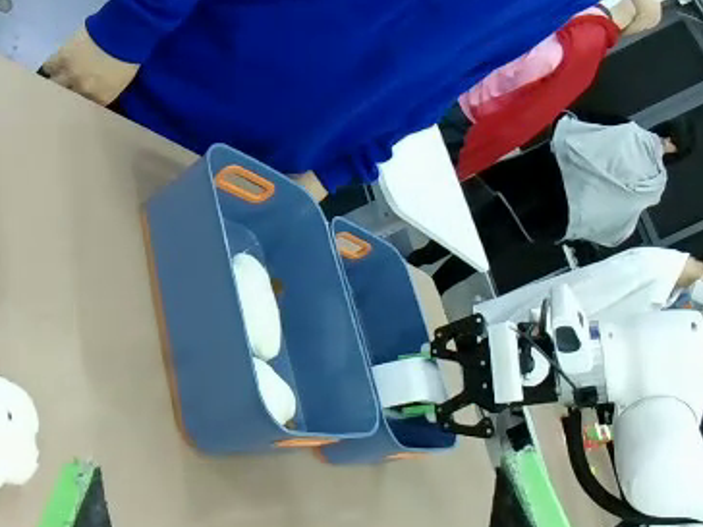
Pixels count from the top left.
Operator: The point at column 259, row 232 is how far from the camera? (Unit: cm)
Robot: Around 80.7 cm.
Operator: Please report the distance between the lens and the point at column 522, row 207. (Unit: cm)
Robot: Around 371.0 cm.
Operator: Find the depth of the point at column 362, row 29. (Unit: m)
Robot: Around 0.701 m.
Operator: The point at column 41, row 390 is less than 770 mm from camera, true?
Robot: Yes.
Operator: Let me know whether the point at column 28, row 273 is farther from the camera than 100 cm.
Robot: No.
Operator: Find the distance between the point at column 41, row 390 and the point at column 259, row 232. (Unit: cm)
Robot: Around 38.3 cm.
